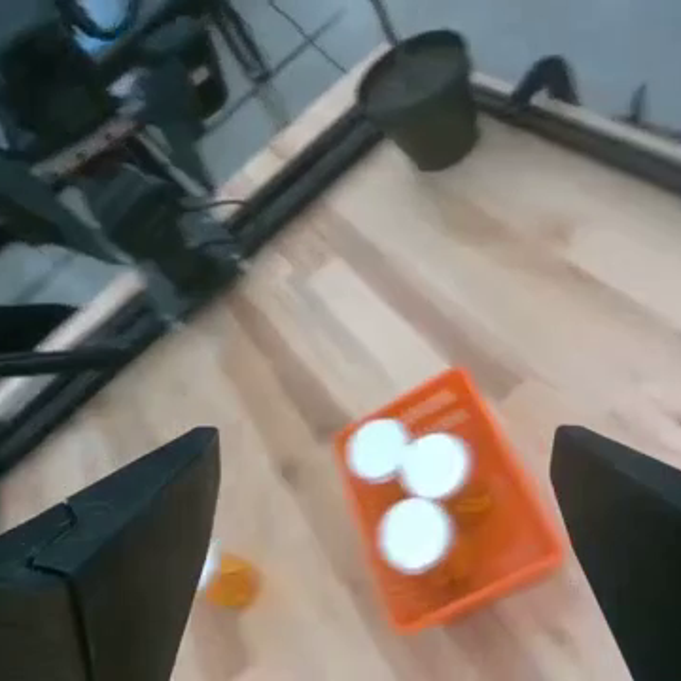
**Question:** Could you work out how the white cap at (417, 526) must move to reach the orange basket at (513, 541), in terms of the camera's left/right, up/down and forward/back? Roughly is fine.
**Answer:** right by 7 cm, down by 2 cm and forward by 3 cm

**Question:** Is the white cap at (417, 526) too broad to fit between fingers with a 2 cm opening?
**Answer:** yep

